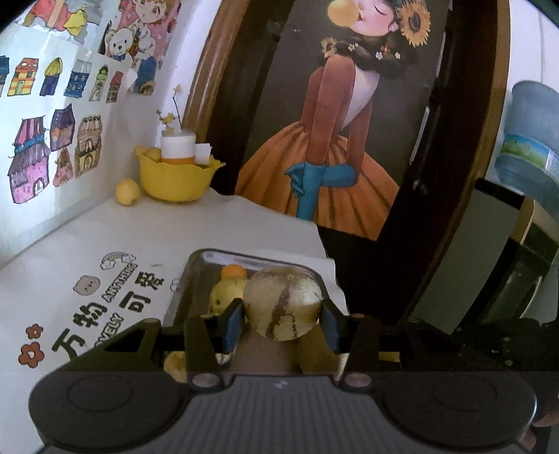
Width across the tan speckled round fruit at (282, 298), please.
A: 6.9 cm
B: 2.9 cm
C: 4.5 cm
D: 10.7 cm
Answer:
C
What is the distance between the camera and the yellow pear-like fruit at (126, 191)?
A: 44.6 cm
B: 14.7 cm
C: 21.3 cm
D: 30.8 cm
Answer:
A
